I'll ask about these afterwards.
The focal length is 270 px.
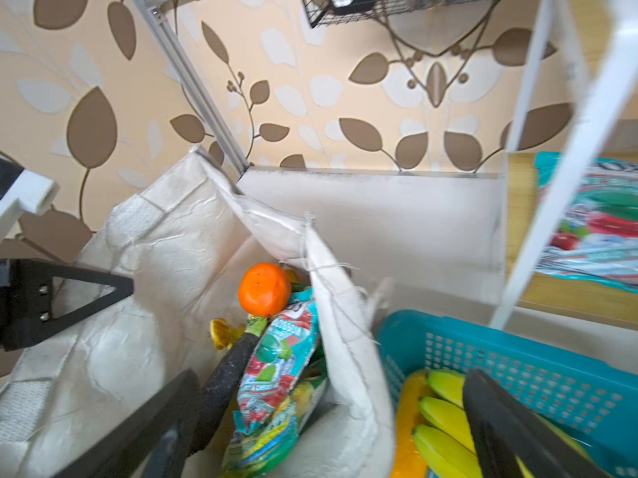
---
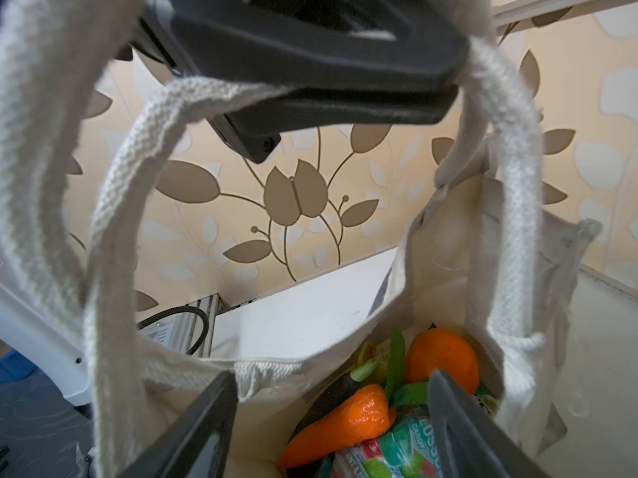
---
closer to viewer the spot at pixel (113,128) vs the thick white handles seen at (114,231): The thick white handles seen at (114,231).
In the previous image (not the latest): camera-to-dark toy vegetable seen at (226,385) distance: 34 cm.
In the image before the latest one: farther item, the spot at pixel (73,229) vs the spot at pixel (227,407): The spot at pixel (73,229).
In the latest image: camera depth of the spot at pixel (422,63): 7 cm.
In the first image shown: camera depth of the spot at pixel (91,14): 54 cm.
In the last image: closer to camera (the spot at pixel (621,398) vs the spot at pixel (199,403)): The spot at pixel (199,403).
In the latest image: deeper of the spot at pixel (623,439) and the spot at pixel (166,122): The spot at pixel (623,439).
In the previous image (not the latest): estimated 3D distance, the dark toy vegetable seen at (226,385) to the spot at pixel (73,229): 48 cm.
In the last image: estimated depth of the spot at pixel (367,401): 26 cm.
